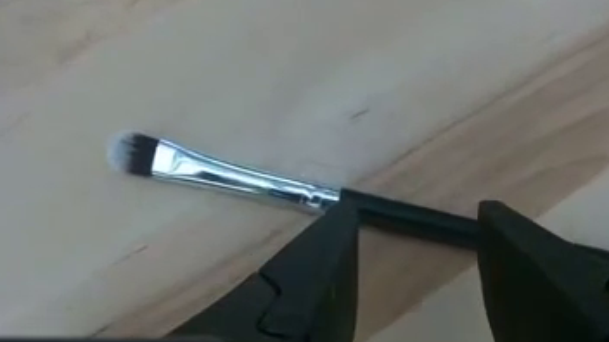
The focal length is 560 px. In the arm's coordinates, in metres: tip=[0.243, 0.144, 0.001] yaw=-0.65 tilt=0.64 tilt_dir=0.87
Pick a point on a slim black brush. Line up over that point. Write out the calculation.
Slim black brush: pixel (409, 216)
Going straight down, the gripper lands at: (415, 236)
Error right in the picture ≈ -0.002 m
Error up in the picture ≈ 0.005 m
Picture right, in the arm's axes = (cos(yaw), sin(yaw)) = (cos(-0.65), sin(-0.65)) = (0.796, -0.605)
Picture up, in the arm's axes = (-sin(yaw), cos(yaw)) = (0.605, 0.796)
Move = error right × picture right + error up × picture up = -0.002 × (0.796, -0.605) + 0.005 × (0.605, 0.796) = (0.001, 0.005) m
Goal = tip + move = (0.243, 0.144) + (0.001, 0.005) = (0.244, 0.149) m
Length of the move = √(0.001² + 0.005²) = 0.005 m
Lined up before moving (within 0.02 m)? 0.005 < 0.02, so yes
